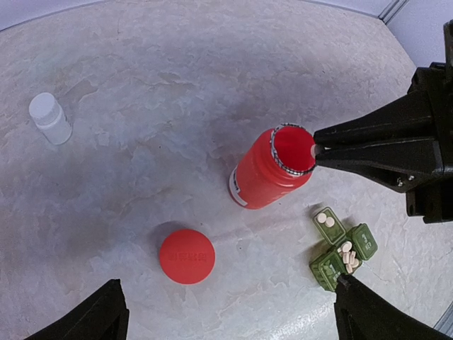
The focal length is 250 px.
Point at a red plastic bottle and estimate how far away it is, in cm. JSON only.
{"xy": [277, 166], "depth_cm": 17.2}
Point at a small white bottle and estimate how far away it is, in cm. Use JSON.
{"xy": [47, 115], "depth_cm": 18.7}
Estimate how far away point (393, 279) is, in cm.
27.7
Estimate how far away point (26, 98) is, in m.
0.238
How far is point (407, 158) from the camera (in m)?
0.113
